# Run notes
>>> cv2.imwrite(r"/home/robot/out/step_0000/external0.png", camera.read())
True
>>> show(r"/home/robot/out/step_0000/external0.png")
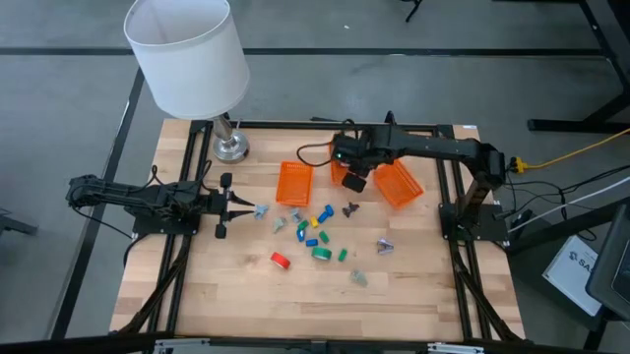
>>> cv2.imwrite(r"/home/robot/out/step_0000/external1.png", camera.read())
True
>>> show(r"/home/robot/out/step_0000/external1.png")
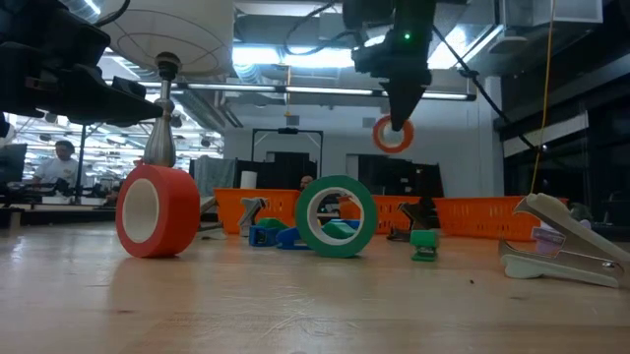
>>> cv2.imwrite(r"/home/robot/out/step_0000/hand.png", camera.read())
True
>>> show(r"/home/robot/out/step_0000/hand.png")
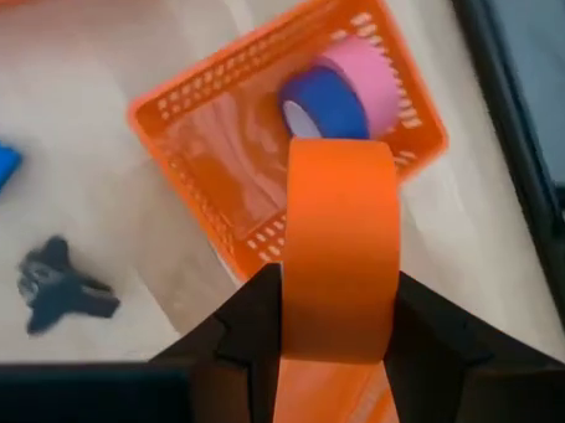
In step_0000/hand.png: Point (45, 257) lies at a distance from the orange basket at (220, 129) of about 12.6 centimetres.
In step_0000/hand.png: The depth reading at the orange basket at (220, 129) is 25.6 centimetres.
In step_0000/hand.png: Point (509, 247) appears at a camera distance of 33.9 centimetres.
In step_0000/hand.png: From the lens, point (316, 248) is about 8.3 centimetres away.
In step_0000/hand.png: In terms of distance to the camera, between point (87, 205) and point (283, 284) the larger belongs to point (87, 205).
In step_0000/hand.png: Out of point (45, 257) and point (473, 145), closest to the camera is point (45, 257).
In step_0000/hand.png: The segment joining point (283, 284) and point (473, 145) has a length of 28.7 centimetres.
